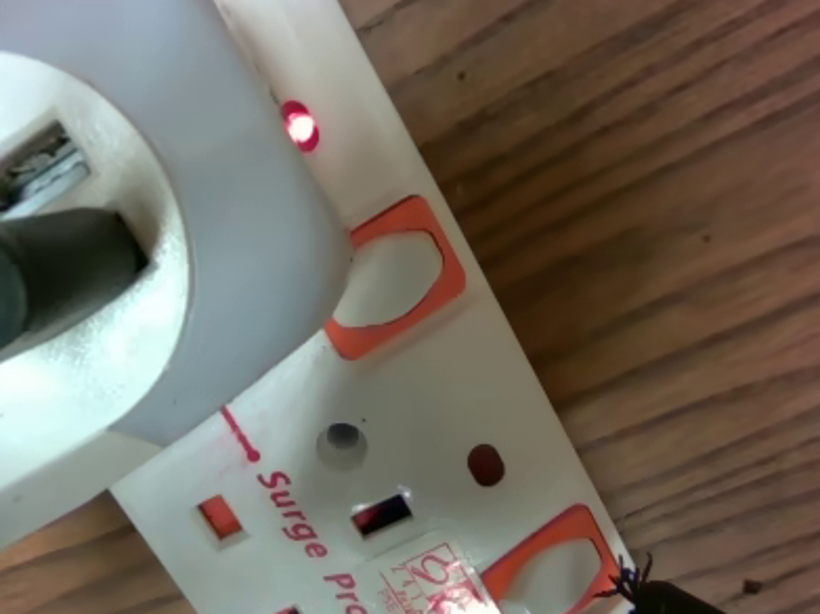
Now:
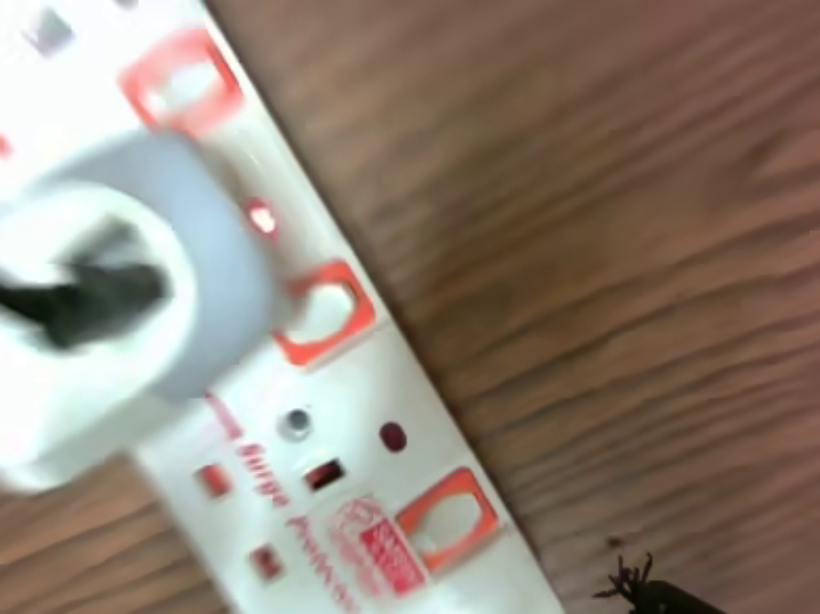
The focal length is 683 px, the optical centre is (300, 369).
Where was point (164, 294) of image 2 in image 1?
[140, 262]
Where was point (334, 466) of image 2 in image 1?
[396, 504]
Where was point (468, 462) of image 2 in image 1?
[587, 497]
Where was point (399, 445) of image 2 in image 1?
[494, 477]
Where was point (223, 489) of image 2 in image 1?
[235, 530]
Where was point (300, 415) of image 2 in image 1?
[348, 431]
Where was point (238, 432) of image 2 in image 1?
[258, 454]
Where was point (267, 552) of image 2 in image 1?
out of view
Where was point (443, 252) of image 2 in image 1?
[556, 186]
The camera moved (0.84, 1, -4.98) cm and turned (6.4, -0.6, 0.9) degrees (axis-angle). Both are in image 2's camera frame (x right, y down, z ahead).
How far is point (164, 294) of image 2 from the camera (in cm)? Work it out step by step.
In image 1: (140, 262)
Lens distortion: small
With the camera's turn undone = (140, 262) rotated by (-6.4, 0.6, -0.9) degrees = (148, 342)
Parallax in y = 342 - 294 = 48 px
Pixels from centre = 342 - 369 = -27 px
Depth = (focal length * move down - pixels from centre * move ahead) / parallax = (683 * 1 - (-27) * (-4.98)) / 48 = (683 - 134.46) / 48 = 548.54 / 48 = 11.4 cm
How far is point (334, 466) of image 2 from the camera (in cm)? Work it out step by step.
In image 1: (396, 504)
Lens distortion: small
With the camera's turn undone = (396, 504) rotated by (-6.4, 0.6, -0.9) degrees = (409, 584)
Parallax in y = 584 - 466 = 118 px
Pixels from centre = 584 - 369 = 215 px
Depth = (focal length * move down - pixels from centre * move ahead) / parallax = (683 * 1 - 215 * (-4.98)) / 118 = (683 - (-1070.7)) / 118 = 1753.7 / 118 = 14.9 cm
